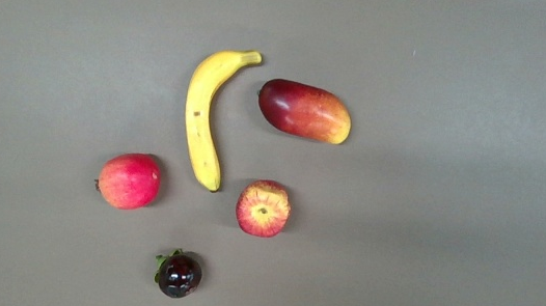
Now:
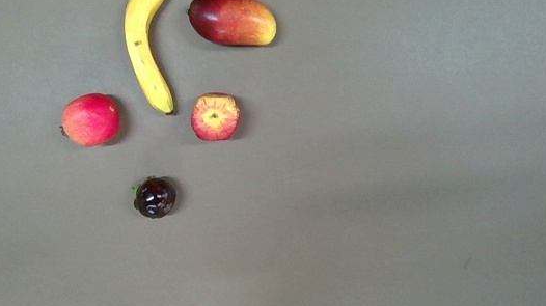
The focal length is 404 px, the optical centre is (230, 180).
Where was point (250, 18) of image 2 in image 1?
[325, 116]
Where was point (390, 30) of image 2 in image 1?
[472, 155]
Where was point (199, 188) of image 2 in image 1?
[227, 273]
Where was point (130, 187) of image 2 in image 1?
[154, 254]
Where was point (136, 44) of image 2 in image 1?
[196, 114]
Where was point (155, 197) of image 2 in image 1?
[179, 277]
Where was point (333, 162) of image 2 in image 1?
[378, 279]
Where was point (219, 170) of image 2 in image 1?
[253, 259]
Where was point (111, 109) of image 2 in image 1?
[154, 176]
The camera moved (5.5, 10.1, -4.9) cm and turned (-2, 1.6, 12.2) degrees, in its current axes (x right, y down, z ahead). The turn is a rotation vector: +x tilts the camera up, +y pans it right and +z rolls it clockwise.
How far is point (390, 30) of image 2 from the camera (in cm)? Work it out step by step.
Same point in image 1: (472, 155)
Lens distortion: small
Without the rotation = (472, 155) rotated by (2, -1.6, -12.2) degrees = (446, 93)
Disparity in y = 93 - 30 = 63 px
Pixels from centre = 93 - 180 = -87 px
Depth = (focal length · move down - pixels from centre · move ahead) / disparity = (404 · 10.1 - (-87) · (-4.9)) / 63 = (4080.4 - 426.3) / 63 = 3654.1 / 63 = 58.0 cm
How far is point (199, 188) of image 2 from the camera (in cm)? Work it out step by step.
Same point in image 1: (227, 273)
Lens distortion: small
Without the rotation = (227, 273) rotated by (2, -1.6, -12.2) degrees = (234, 258)
Disparity in y = 258 - 188 = 70 px
Pixels from centre = 258 - 180 = 78 px
Depth = (focal length · move down - pixels from centre · move ahead) / disparity = (404 · 10.1 - 78 · (-4.9)) / 70 = (4080.4 - (-382.2)) / 70 = 4462.6 / 70 = 63.8 cm
